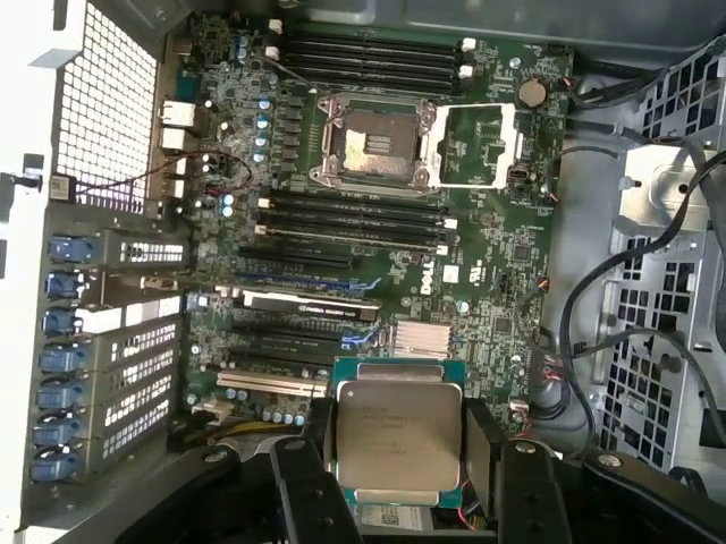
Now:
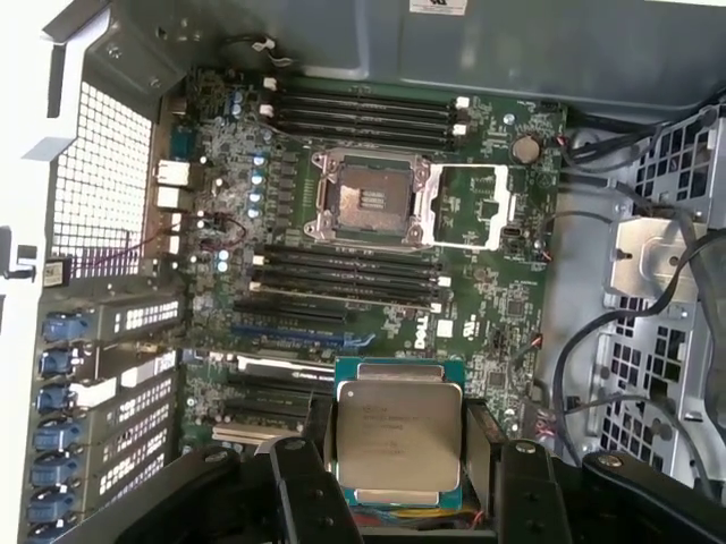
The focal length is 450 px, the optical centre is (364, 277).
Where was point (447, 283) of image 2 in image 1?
[454, 226]
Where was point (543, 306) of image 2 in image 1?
[550, 251]
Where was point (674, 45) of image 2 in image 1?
out of view
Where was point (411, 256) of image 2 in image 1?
[417, 201]
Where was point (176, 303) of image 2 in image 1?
[181, 247]
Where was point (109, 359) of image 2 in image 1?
[114, 289]
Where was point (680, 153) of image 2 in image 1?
[688, 88]
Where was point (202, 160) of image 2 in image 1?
[207, 104]
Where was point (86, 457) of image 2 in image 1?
[92, 383]
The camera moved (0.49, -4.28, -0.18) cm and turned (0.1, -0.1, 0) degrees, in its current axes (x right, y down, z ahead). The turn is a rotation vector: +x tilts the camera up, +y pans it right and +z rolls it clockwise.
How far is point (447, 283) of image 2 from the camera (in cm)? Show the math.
Match in image 1: (454, 226)
Lens distortion: small
Without the rotation = (454, 226) rotated by (-0.1, 0.1, 0) degrees = (455, 227)
Disparity in y = 227 - 283 = -56 px
Pixels from centre = 227 - 277 = -50 px
Depth = (focal length · move down - pixels from centre · move ahead) / disparity = (450 · (-4.28) - (-50) · (-0.18)) / (-56) = (-1926 - 9) / (-56) = -1935 / (-56) = 34.6 cm
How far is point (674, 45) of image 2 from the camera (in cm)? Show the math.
Match in image 1: out of view, so can't triangulate
Depth by eye ≈ 25.3 cm
